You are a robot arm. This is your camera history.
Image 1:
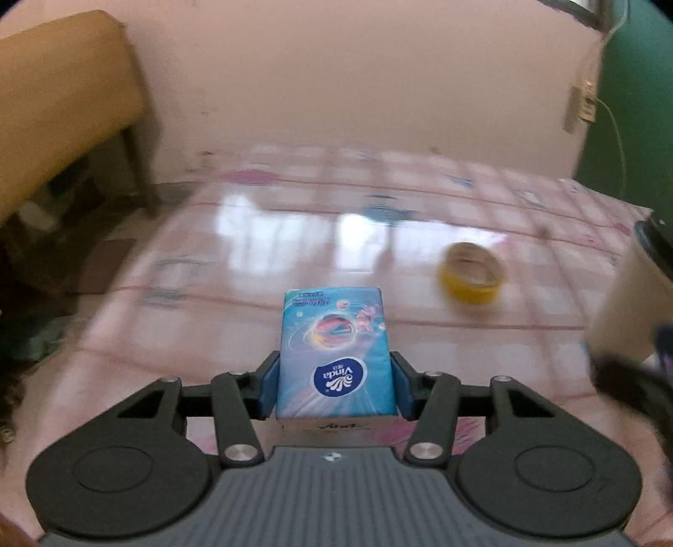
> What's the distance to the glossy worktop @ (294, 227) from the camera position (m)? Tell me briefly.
Maybe 0.309m.
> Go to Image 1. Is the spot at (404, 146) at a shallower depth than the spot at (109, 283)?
nope
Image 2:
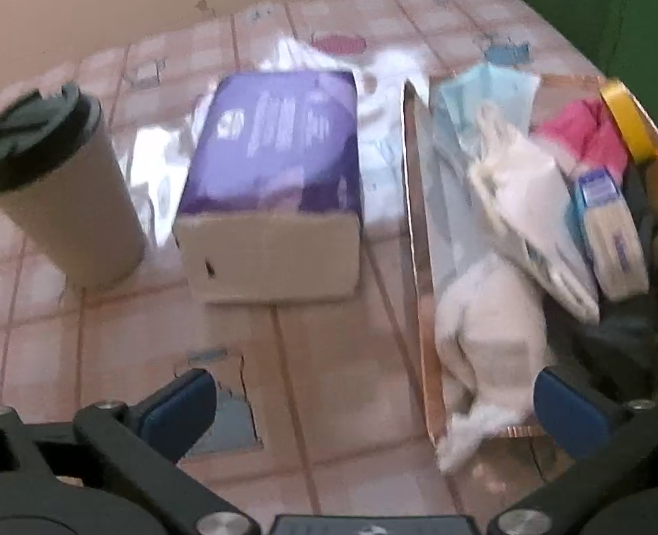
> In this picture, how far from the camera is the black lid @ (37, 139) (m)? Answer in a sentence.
I'd estimate 0.234m.
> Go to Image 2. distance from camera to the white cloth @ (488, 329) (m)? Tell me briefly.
Looks like 0.230m.
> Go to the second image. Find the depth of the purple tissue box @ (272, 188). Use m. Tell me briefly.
About 0.257m from the camera.
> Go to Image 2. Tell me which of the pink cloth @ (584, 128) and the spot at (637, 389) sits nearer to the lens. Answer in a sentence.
It's the spot at (637, 389).
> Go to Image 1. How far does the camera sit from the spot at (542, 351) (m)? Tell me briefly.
0.216m from the camera.
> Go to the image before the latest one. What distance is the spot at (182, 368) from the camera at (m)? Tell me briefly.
0.195m from the camera.
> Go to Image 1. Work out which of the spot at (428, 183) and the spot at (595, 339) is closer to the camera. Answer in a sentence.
The spot at (595, 339) is closer to the camera.
